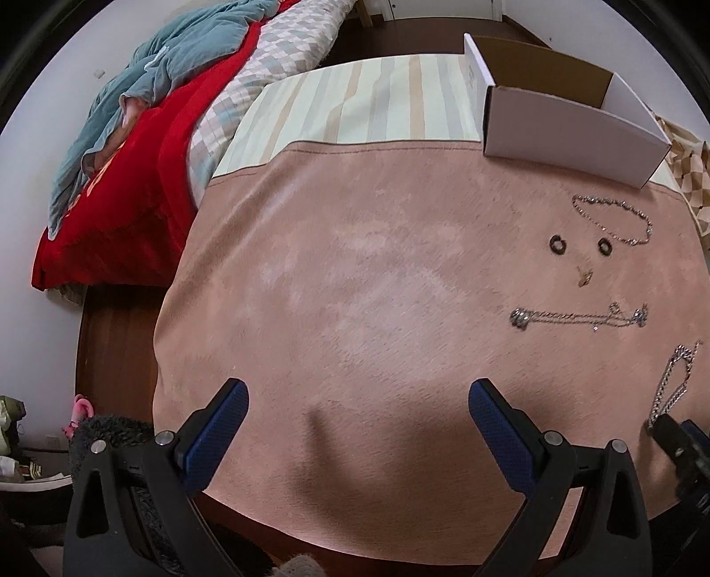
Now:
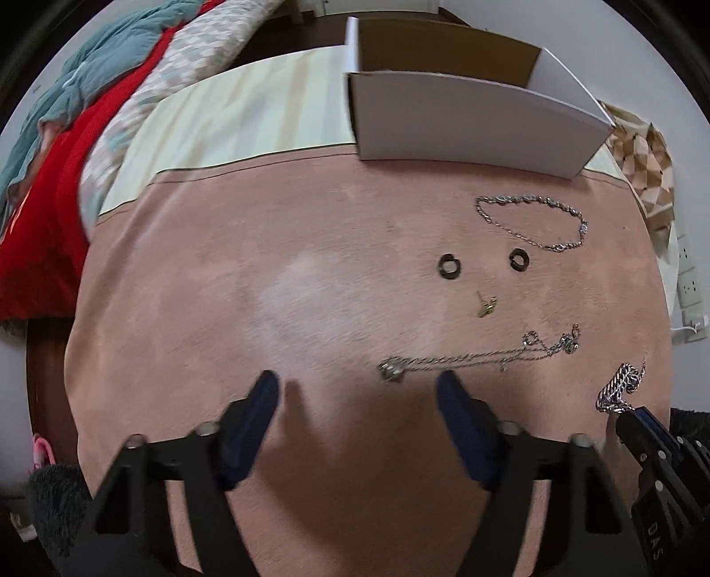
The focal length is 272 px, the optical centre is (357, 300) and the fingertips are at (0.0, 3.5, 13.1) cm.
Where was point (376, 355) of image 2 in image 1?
[507, 306]
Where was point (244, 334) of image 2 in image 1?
[395, 282]
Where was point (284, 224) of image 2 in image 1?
[427, 198]
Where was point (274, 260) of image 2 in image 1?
[422, 225]
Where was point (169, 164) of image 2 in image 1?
[300, 137]
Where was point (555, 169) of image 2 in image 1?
[628, 179]
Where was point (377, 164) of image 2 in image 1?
[496, 160]
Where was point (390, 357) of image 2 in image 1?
[518, 309]
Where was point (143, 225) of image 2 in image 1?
[276, 186]
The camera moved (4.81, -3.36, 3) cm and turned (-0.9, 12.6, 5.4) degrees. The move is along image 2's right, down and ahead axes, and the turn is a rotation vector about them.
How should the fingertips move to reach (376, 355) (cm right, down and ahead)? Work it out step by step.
In image 1: (507, 306)
Lens distortion: large, but it has little effect on this depth
Without the rotation = (507, 306) rotated by (0.9, -12.6, -5.4) degrees = (436, 291)
Shift in y = 291 - 355 = -64 px
Pixels from centre = 291 - 300 = -9 px
Depth = (focal length · move down - pixels from centre · move ahead) / shift = (272 · (-3.36) - (-9) · 3) / (-64) = (-913.92 - (-27)) / (-64) = -886.92 / (-64) = 13.9 cm
Right of the camera = (x - centre x) · depth / focal length = (376 - 357) · 13.9 / 272 = 1.0 cm
Down from the camera = (y - centre y) · depth / focal length = (355 - 300) · 13.9 / 272 = 2.8 cm
From the fingertips = (right, down, depth) - fingertips = (1.0, 2.8, 13.9) - (0.0, 3.5, 13.1) = (1.0, -0.7, 0.8) cm
Is that point where the fingertips would close? maybe
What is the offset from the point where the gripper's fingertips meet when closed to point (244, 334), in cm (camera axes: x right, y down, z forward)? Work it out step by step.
In image 1: (395, 282)
Lens distortion: too large to triangulate
Depth ≈ 14.4 cm
Right of the camera ≈ -6.4 cm
Down from the camera ≈ 1.9 cm
From the fingertips = (right, down, depth) - fingertips = (-6.4, 1.9, 14.4) - (0.0, 3.5, 13.1) = (-6.4, -1.6, 1.3) cm
Is that point where the fingertips would close? no
